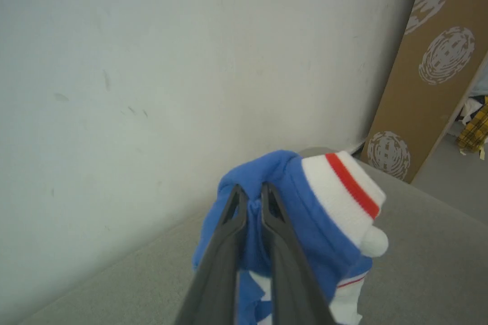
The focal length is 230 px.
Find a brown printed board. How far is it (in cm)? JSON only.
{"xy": [453, 34], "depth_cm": 63.3}
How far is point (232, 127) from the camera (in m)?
0.520
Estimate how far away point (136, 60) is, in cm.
33.7
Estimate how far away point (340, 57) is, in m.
0.653
